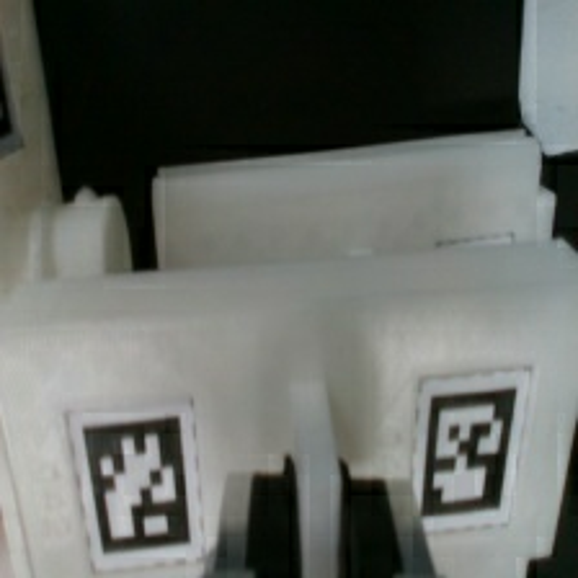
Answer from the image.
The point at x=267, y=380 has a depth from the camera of 0.072 metres.
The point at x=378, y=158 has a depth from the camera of 0.126 metres.
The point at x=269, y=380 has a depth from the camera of 0.072 metres.
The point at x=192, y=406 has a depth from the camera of 0.072 metres.
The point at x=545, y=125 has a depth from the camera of 0.138 metres.
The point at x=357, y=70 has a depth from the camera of 0.130 metres.
